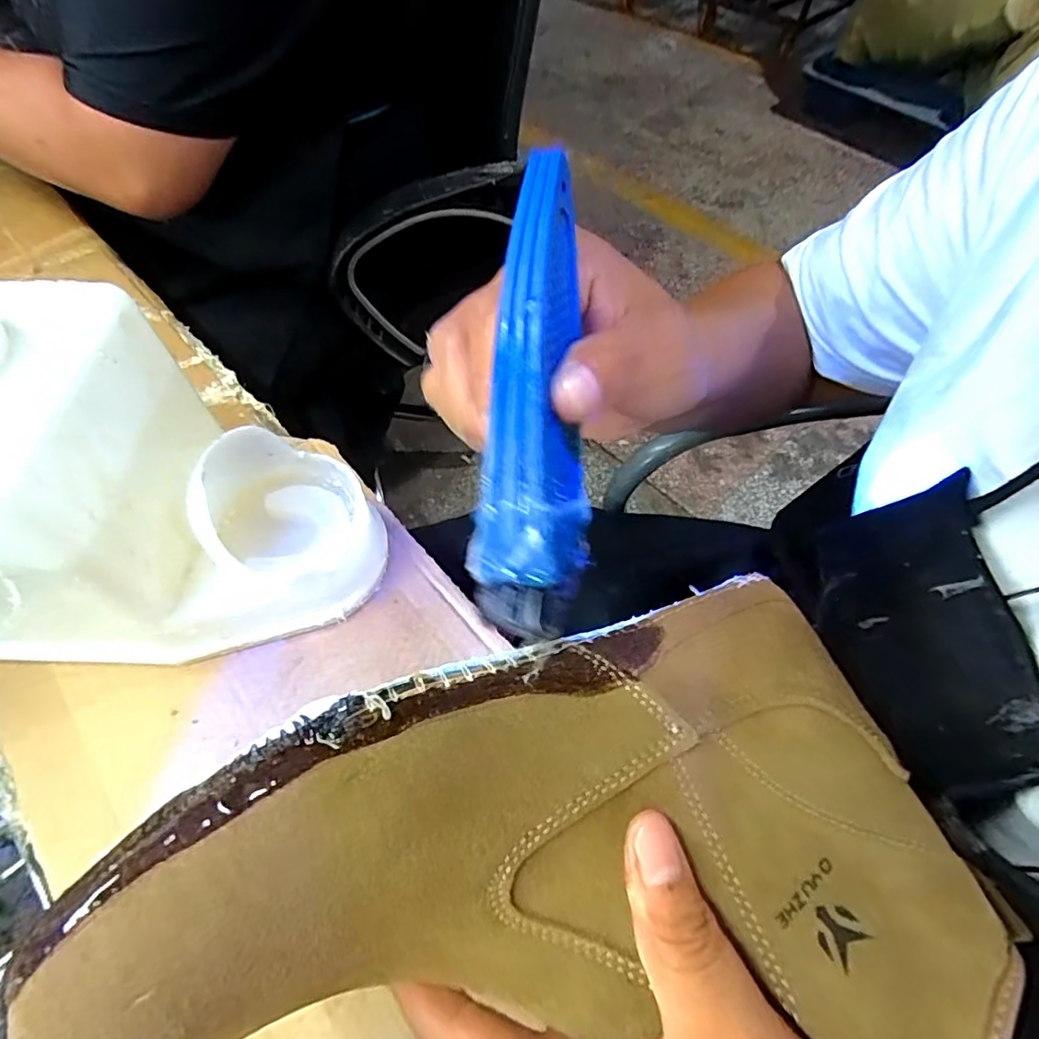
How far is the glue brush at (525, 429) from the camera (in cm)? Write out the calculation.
Edge pixels: (562, 146), (503, 630)
Real size parallel to the image plane ≈ 14.1 cm
Size in pixels = sqrt((562 - 503)^2 + (630 - 146)^2) = 488 px
Focal length ≈ 570 px
Distance from the camera = focal length * real size / size in pixels = 570 * 14.1 / 488 = 16.5 cm
